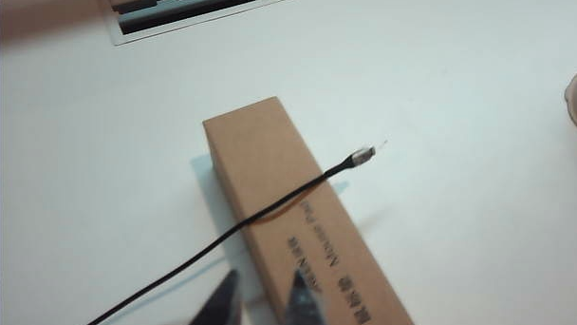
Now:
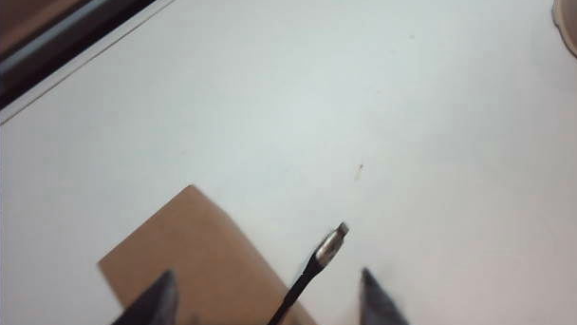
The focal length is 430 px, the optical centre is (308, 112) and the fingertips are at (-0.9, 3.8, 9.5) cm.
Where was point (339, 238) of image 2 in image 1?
[369, 154]
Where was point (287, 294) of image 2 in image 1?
[325, 172]
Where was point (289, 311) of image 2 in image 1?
[325, 182]
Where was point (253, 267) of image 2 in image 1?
[306, 152]
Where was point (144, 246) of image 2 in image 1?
[238, 120]
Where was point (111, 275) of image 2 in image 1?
[209, 130]
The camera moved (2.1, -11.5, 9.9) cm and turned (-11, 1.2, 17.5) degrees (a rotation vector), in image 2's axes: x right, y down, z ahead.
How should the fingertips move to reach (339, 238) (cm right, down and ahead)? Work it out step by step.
In image 1: (369, 154)
Lens distortion: small
Without the rotation = (369, 154) rotated by (11, -1.2, -17.5) degrees = (357, 53)
Disparity in y = 53 - 238 = -185 px
Pixels from centre = 53 - 112 = -59 px
Depth = (focal length · move down - pixels from centre · move ahead) / disparity = (430 · (-11.5) - (-59) · 9.9) / (-185) = (-4945 - (-584.1)) / (-185) = -4360.9 / (-185) = 23.6 cm
Right of the camera = (x - centre x) · depth / focal length = (339 - 308) · 23.6 / 430 = 1.7 cm
Down from the camera = (y - centre y) · depth / focal length = (238 - 112) · 23.6 / 430 = 6.9 cm
Offset = (right, down, depth) - fingertips = (1.7, 6.9, 23.6) - (-0.9, 3.8, 9.5) = (2.6, 3.1, 14.1) cm
Is that point where the fingertips would close? no
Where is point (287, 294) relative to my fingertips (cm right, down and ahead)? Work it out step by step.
In image 1: (325, 172)
Lens distortion: small
Without the rotation = (325, 172) rotated by (11, -1.2, -17.5) degrees = (321, 84)
Disparity in y = 84 - 294 = -210 px
Pixels from centre = 84 - 112 = -28 px
Depth = (focal length · move down - pixels from centre · move ahead) / disparity = (430 · (-11.5) - (-28) · 9.9) / (-210) = (-4945 - (-277.2)) / (-210) = -4667.8 / (-210) = 22.2 cm
Right of the camera = (x - centre x) · depth / focal length = (287 - 308) · 22.2 / 430 = -1.1 cm
Down from the camera = (y - centre y) · depth / focal length = (294 - 112) · 22.2 / 430 = 9.4 cm
Offset = (right, down, depth) - fingertips = (-1.1, 9.4, 22.2) - (-0.9, 3.8, 9.5) = (-0.2, 5.6, 12.7) cm
Is that point where the fingertips would close? no
